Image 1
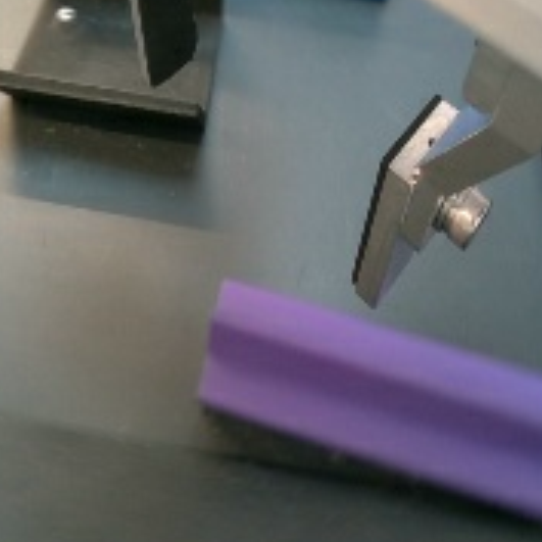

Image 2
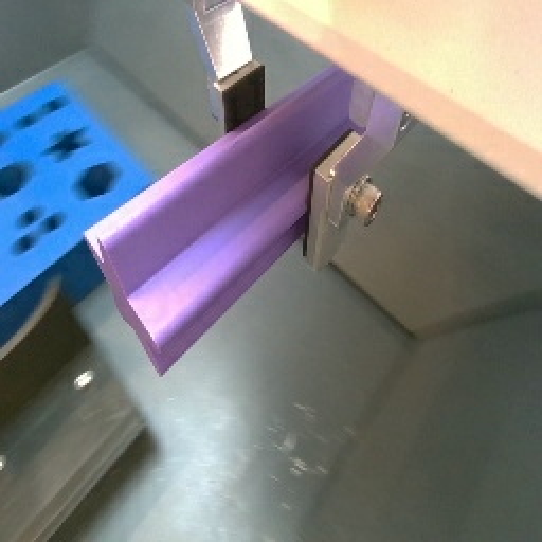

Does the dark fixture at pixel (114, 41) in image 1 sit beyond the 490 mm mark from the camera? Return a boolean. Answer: false
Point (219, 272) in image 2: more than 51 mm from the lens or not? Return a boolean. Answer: true
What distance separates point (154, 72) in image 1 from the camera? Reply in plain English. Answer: Approximately 155 mm.
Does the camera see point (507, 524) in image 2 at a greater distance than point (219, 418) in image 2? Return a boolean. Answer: false
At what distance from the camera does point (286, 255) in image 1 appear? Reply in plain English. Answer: Estimated at 249 mm.
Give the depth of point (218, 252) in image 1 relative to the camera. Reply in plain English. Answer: About 245 mm.
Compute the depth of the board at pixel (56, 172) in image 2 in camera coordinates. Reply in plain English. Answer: Looks like 351 mm.
